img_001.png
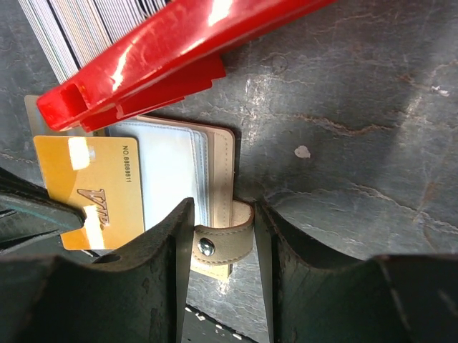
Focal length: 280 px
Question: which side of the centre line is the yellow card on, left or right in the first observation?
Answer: left

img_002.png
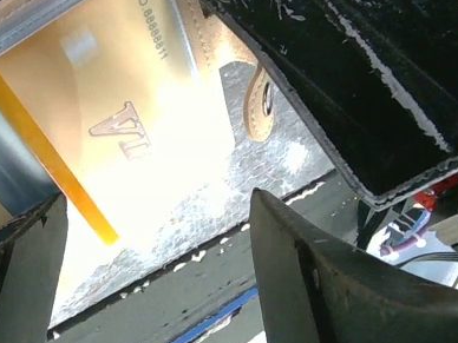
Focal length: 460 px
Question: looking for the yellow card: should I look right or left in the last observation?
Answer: left

